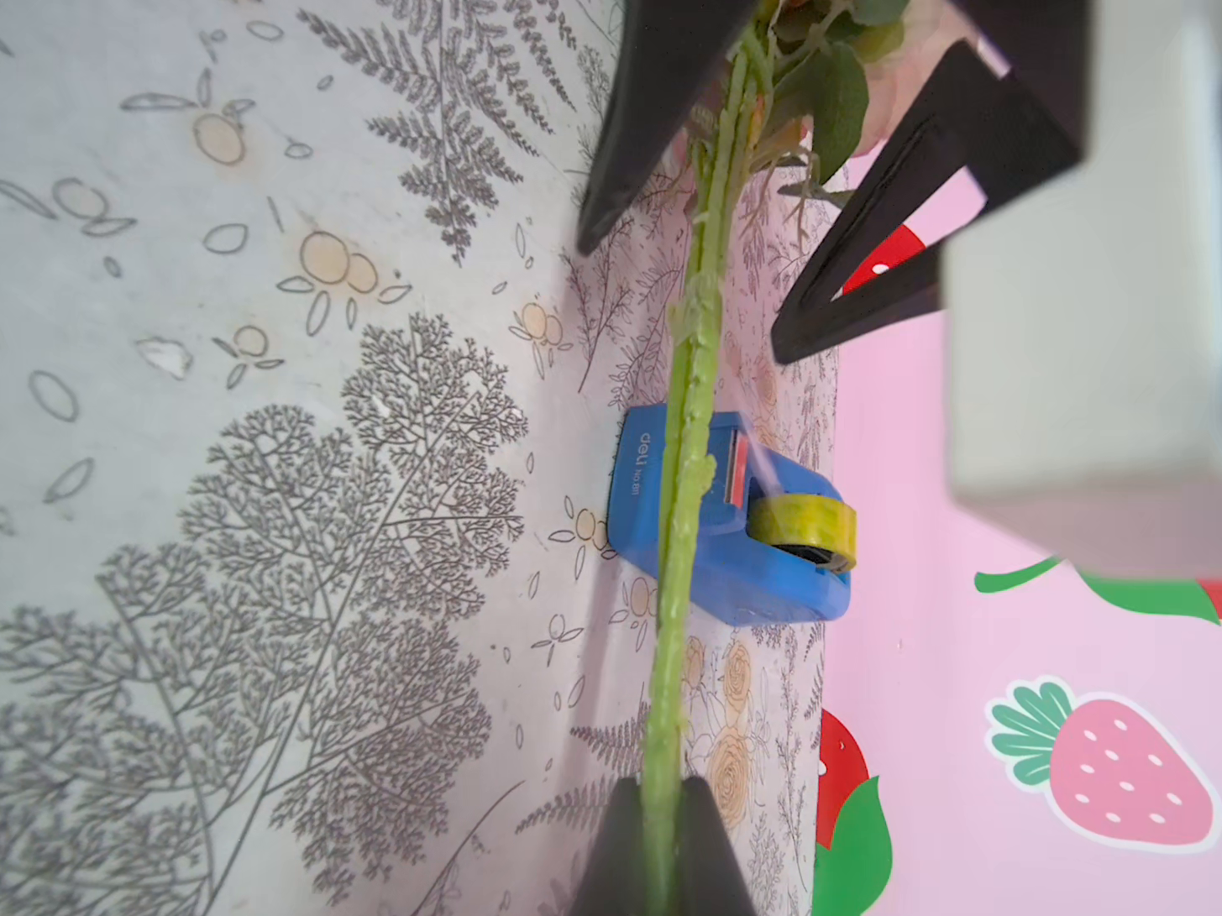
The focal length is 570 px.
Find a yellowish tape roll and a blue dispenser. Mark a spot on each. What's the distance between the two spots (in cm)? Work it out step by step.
Yellowish tape roll: at (802, 522), depth ~ 20.9 cm
Blue dispenser: at (757, 585), depth ~ 20.7 cm
Difference across the image ~ 2.7 cm
Depth difference = 20.9 - 20.7 = 0.2 cm
Total distance = sqrt(difference across the image**2 + depth difference**2) = sqrt(2.7**2 + 0.2**2) = 2.7 cm
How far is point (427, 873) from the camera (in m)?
0.131
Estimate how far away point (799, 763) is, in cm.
31.4
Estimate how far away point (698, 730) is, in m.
0.231
